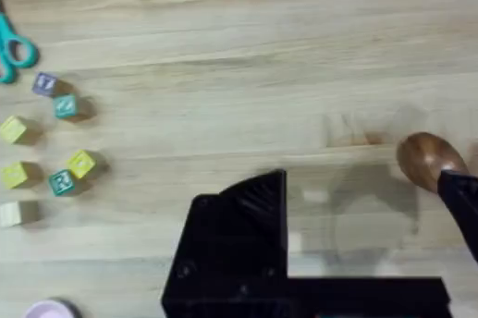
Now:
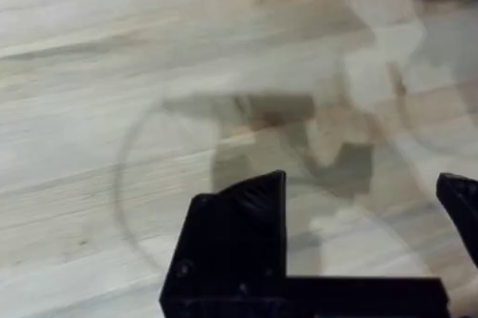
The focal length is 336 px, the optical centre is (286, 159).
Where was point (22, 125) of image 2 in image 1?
[181, 111]
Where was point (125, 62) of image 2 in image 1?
[262, 75]
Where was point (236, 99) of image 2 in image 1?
[343, 116]
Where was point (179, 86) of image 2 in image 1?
[299, 99]
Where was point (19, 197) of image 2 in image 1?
[165, 163]
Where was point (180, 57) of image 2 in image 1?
[305, 77]
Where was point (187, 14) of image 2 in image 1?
[316, 45]
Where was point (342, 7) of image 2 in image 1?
[450, 53]
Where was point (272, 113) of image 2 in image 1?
[372, 132]
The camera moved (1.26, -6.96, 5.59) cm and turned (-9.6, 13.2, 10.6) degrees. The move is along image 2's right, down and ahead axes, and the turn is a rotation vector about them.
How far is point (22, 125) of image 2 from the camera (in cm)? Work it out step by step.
Same point in image 1: (181, 111)
Lens distortion: small
Without the rotation = (181, 111) rotated by (9.6, -13.2, -10.6) degrees = (68, 74)
Parallax in y = 74 - 125 = -51 px
Pixels from centre = 74 - 159 = -85 px
Depth = (focal length * move down - pixels from centre * move ahead) / parallax = (336 * (-6.96) - (-85) * 5.59) / (-51) = (-2338.56 - (-475.15)) / (-51) = -1863.41 / (-51) = 36.5 cm
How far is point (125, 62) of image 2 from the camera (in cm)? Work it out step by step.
Same point in image 1: (262, 75)
Lens distortion: small
Without the rotation = (262, 75) rotated by (9.6, -13.2, -10.6) degrees = (155, 20)
Parallax in y = 20 - 62 = -42 px
Pixels from centre = 20 - 159 = -139 px
Depth = (focal length * move down - pixels from centre * move ahead) / parallax = (336 * (-6.96) - (-139) * 5.59) / (-42) = (-2338.56 - (-777.01)) / (-42) = -1561.55 / (-42) = 37.2 cm
